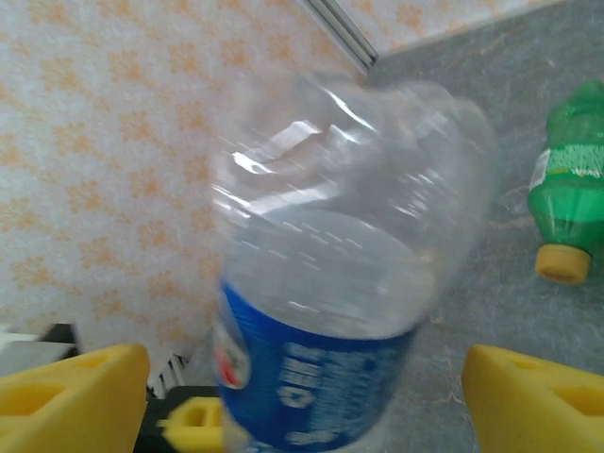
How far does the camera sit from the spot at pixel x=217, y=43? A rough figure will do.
~25 inches.
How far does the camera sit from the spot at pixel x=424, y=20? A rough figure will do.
~25 inches.
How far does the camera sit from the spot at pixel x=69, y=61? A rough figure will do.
~22 inches.
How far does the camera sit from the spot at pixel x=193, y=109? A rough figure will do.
~25 inches.
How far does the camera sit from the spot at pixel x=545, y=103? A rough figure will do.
~15 inches.
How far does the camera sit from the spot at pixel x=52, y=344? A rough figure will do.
~5 inches.
